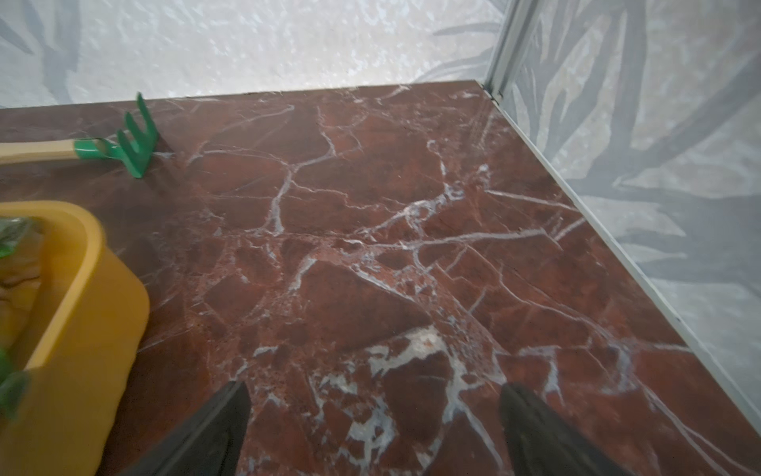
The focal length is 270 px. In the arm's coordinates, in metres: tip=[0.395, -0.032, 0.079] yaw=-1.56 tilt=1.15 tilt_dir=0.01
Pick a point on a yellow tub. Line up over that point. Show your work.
Yellow tub: at (75, 348)
Going straight down, the gripper lands at: (372, 422)
Offset right in the picture: about -0.131 m
Offset up in the picture: about 0.017 m
Picture right, in the arm's axes = (cos(yaw), sin(yaw)) = (cos(-1.56), sin(-1.56)) = (0.011, -1.000)
Picture up, in the arm's axes = (-sin(yaw), cos(yaw)) = (1.000, 0.011)
Move = offset right * picture right + offset up * picture up = -0.131 * (0.011, -1.000) + 0.017 * (1.000, 0.011) = (0.016, 0.131) m
New position = tip + move = (0.395, -0.032) + (0.016, 0.131) = (0.411, 0.099) m
Length of the move = sqrt(0.016^2 + 0.131^2) = 0.132 m
Lined up before moving (within 0.02 m)? 0.132 >= 0.02, so no
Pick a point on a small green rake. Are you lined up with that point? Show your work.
Small green rake: at (133, 151)
Going straight down, the gripper lands at: (372, 422)
Offset right in the picture: about -0.224 m
Offset up in the picture: about 0.194 m
Picture right, in the arm's axes = (cos(yaw), sin(yaw)) = (cos(-1.56), sin(-1.56)) = (0.011, -1.000)
Picture up, in the arm's axes = (-sin(yaw), cos(yaw)) = (1.000, 0.011)
Move = offset right * picture right + offset up * picture up = -0.224 * (0.011, -1.000) + 0.194 * (1.000, 0.011) = (0.192, 0.226) m
New position = tip + move = (0.395, -0.032) + (0.192, 0.226) = (0.587, 0.194) m
Length of the move = sqrt(0.192^2 + 0.226^2) = 0.297 m
Lined up (within 0.02 m)? 0.297 >= 0.02, so no
